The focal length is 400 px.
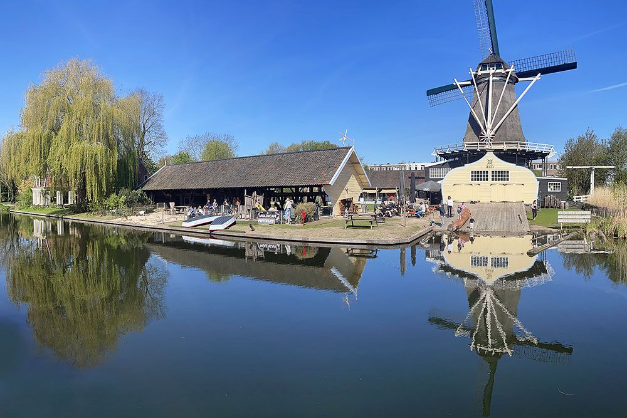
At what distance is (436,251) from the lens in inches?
600

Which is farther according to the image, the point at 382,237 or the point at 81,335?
the point at 382,237

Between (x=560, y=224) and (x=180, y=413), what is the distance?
22.8 m

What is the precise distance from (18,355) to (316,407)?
5004 mm

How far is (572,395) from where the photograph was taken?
502cm

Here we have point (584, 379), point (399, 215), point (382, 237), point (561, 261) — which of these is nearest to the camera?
point (584, 379)

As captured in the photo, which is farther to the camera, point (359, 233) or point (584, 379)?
point (359, 233)

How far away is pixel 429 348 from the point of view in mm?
6414

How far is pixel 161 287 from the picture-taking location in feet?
34.5

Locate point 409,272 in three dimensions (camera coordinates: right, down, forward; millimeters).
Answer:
(2863, 1896, 11891)

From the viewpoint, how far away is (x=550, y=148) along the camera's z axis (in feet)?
105

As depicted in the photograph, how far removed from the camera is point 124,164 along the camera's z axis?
34.0 meters

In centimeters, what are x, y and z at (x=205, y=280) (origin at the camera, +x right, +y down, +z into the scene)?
(-306, 204, 1131)

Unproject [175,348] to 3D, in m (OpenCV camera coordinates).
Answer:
(-2.27, 2.30, 6.55)

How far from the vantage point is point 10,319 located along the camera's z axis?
8.03 meters

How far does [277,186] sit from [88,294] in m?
16.0

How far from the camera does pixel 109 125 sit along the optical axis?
3219cm

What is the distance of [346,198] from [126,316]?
20.0 meters

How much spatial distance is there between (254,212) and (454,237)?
12239 mm

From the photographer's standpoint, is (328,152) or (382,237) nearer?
(382,237)

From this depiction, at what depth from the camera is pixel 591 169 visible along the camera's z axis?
114 ft

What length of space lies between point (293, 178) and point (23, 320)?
18120 mm

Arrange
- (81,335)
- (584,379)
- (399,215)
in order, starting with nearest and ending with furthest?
(584,379) < (81,335) < (399,215)
